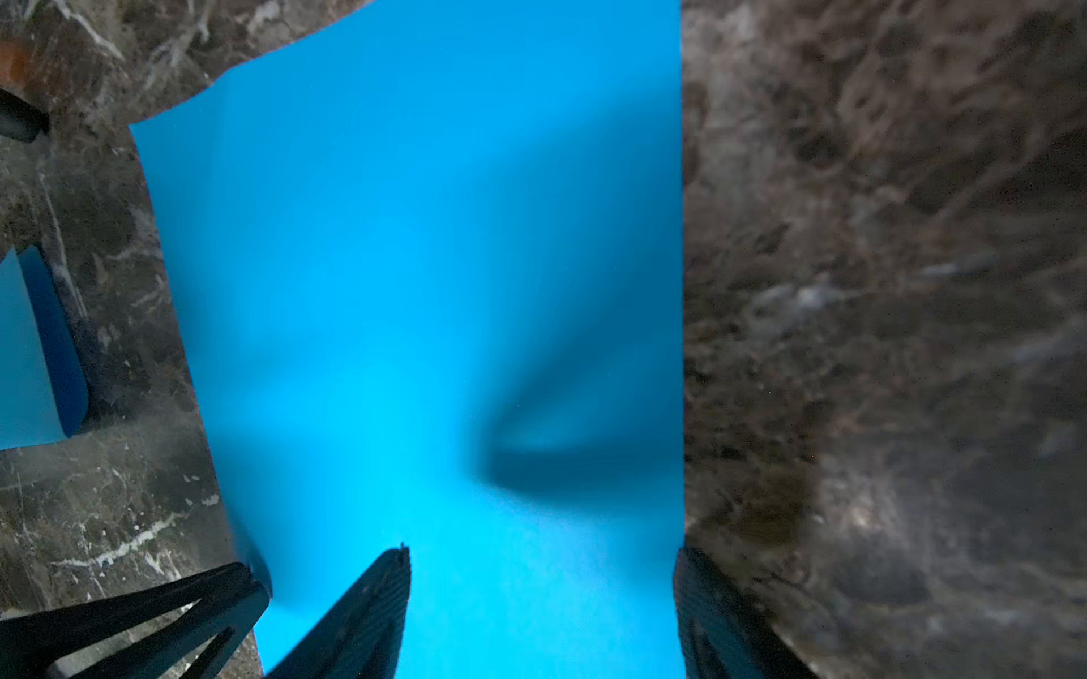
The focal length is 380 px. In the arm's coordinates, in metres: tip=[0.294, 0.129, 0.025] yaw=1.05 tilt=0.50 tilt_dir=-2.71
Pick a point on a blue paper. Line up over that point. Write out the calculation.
Blue paper: pixel (416, 185)
Going straight down, the gripper lands at: (560, 529)
Offset right in the picture ≈ -0.042 m
Offset up in the picture ≈ 0.089 m
Picture right, in the arm's axes = (cos(yaw), sin(yaw)) = (cos(1.05), sin(1.05)) = (0.498, 0.867)
Picture up, in the arm's axes = (-sin(yaw), cos(yaw)) = (-0.867, 0.498)
Move = offset right × picture right + offset up × picture up = -0.042 × (0.498, 0.867) + 0.089 × (-0.867, 0.498) = (-0.098, 0.008) m
Target = tip + move = (0.294, 0.129) + (-0.098, 0.008) = (0.196, 0.137) m
Distance to move = √((-0.098)² + 0.008²) = 0.098 m
Lined up already (within 0.02 m)? 0.098 ≥ 0.02, so no
